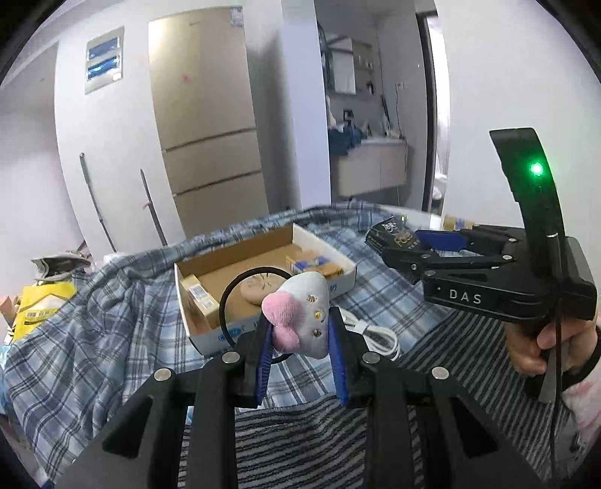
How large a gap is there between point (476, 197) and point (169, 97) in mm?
1322

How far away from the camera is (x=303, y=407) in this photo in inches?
7.26

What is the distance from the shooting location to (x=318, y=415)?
0.165m

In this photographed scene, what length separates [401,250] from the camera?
17.8 centimetres

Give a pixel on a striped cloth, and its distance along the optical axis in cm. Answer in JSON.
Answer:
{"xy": [300, 444], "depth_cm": 13.7}

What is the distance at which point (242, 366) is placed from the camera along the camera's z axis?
0.073 metres

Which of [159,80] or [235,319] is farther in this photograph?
[159,80]

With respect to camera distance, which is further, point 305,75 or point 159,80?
point 305,75

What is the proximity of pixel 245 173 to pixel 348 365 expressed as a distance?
4.150ft

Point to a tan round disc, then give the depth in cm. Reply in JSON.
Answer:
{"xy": [259, 287], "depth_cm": 32.4}

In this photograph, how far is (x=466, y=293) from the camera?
0.343 feet

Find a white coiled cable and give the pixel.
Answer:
(376, 335)

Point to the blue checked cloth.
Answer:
[93,338]

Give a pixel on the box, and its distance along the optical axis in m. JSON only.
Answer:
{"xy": [210, 338], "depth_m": 0.237}

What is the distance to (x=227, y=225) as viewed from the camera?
1284 mm

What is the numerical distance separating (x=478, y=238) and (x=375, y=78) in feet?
7.639

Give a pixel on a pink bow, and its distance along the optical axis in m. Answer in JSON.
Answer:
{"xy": [280, 309], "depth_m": 0.107}

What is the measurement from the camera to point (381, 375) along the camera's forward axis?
2.53 inches

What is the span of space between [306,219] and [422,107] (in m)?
1.879

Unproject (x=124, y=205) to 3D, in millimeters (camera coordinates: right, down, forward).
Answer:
(-1293, -359, 1311)

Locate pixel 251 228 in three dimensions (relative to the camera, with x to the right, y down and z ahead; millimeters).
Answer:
(-113, -59, 520)

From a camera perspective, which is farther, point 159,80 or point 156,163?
point 156,163

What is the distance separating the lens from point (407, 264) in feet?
0.569
